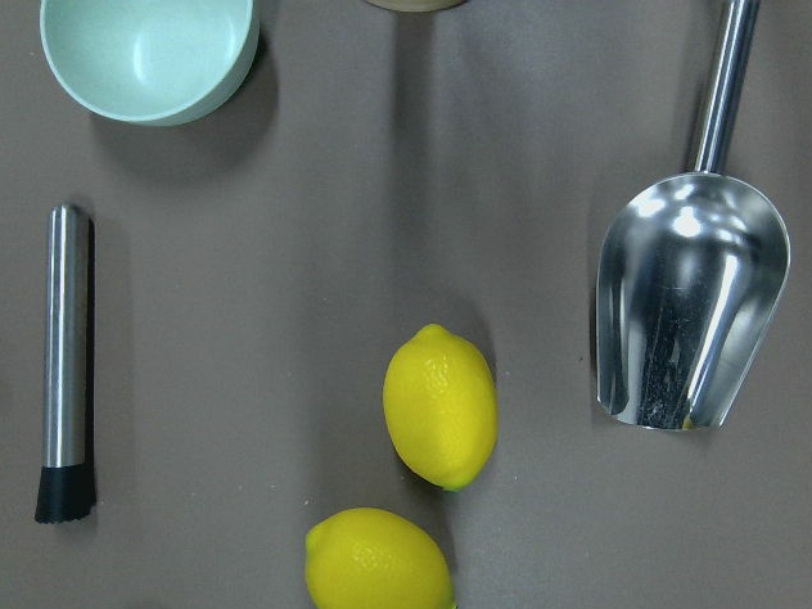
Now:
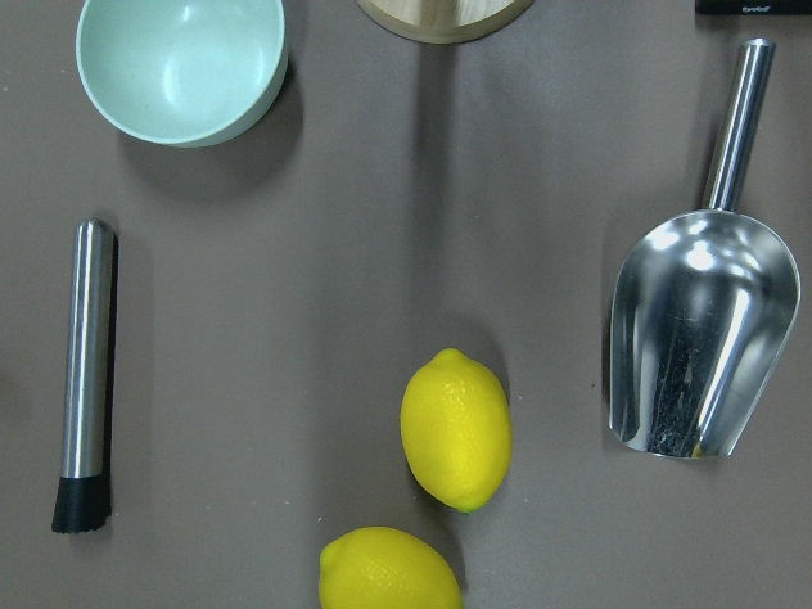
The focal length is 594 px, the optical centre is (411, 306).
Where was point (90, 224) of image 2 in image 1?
[64, 208]
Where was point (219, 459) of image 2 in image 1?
[203, 444]
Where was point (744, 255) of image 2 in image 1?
[732, 219]
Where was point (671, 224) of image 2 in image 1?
[656, 189]
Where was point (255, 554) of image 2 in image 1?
[242, 539]
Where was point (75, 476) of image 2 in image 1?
[57, 465]
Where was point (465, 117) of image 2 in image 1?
[444, 87]
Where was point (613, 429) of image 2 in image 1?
[602, 403]
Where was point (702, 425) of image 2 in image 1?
[692, 397]
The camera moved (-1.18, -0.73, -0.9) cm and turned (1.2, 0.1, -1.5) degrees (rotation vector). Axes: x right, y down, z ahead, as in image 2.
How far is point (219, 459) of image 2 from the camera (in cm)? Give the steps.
Same point in image 1: (203, 444)
Lens distortion: small
Without the rotation = (203, 444) rotated by (-1.2, -0.1, 1.5) degrees = (197, 452)
Parallax in x = 197 - 219 = -22 px
Pixels from centre = 197 - 411 = -214 px
Depth = (focal length * move right - pixels from centre * move ahead) / parallax = (594 * (-1.18) - (-214) * (-0.9)) / (-22) = (-700.92 - 192.6) / (-22) = -893.52 / (-22) = 40.6 cm
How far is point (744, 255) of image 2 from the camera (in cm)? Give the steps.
Same point in image 1: (732, 219)
Lens distortion: small
Without the rotation = (732, 219) rotated by (-1.2, -0.1, 1.5) degrees = (732, 240)
Parallax in y = 240 - 255 = -15 px
Pixels from centre = 240 - 306 = -66 px
Depth = (focal length * move down - pixels from centre * move ahead) / parallax = (594 * (-0.73) - (-66) * (-0.9)) / (-15) = (-433.62 - 59.4) / (-15) = -493.02 / (-15) = 32.9 cm
